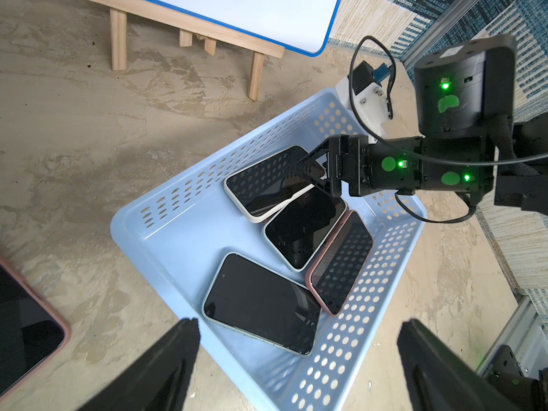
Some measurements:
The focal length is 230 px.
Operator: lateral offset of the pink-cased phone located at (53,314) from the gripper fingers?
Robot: left by 212 mm
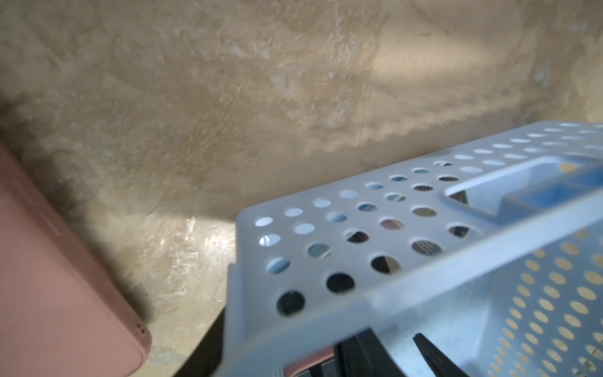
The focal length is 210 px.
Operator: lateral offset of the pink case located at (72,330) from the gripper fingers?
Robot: left by 100 mm
